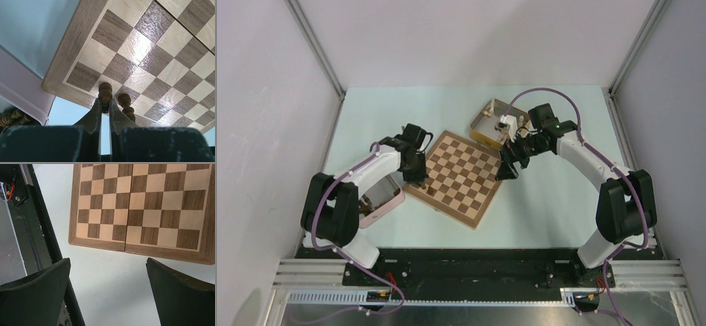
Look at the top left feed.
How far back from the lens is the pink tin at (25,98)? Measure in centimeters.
13.5
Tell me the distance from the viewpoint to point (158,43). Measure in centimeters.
14.2
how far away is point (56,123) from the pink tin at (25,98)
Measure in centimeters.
10.2
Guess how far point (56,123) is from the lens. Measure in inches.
8.8
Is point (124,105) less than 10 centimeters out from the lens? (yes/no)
No.
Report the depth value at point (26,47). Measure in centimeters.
15.2
